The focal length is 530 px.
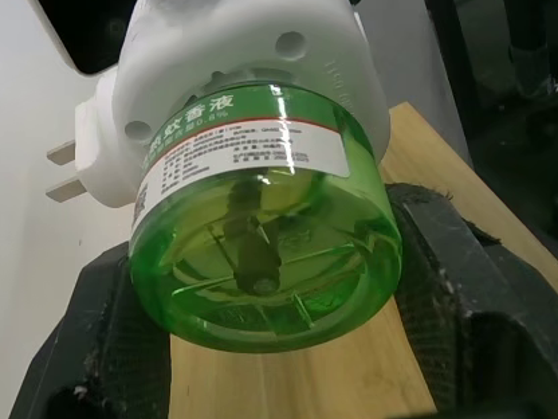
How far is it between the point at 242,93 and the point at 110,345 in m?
0.04

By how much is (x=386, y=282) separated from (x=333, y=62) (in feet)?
0.13

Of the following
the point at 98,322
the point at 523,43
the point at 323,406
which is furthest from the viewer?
the point at 523,43

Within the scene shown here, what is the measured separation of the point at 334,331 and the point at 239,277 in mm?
20

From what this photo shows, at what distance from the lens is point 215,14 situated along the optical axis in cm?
9.0

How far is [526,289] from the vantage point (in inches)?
2.71

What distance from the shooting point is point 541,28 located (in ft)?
2.93

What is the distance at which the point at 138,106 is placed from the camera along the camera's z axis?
0.315 feet

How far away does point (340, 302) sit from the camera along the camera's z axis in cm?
8.6

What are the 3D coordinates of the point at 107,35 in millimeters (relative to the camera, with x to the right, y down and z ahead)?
(-59, -60, 177)

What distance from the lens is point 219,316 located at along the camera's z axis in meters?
0.08

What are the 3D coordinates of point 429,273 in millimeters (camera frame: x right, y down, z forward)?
(20, 9, 73)

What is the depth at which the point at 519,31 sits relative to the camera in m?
0.90

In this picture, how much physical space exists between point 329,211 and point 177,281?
2.5 centimetres

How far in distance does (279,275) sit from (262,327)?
0.01 meters

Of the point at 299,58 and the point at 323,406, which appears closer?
the point at 299,58

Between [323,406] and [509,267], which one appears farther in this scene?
[323,406]

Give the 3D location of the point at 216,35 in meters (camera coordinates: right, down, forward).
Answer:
(-0.011, -0.030, 0.090)

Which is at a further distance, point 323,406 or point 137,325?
point 323,406

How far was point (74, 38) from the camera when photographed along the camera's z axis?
0.17m

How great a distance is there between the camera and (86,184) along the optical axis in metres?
0.12

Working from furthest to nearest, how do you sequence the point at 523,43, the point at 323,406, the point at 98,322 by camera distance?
the point at 523,43, the point at 323,406, the point at 98,322
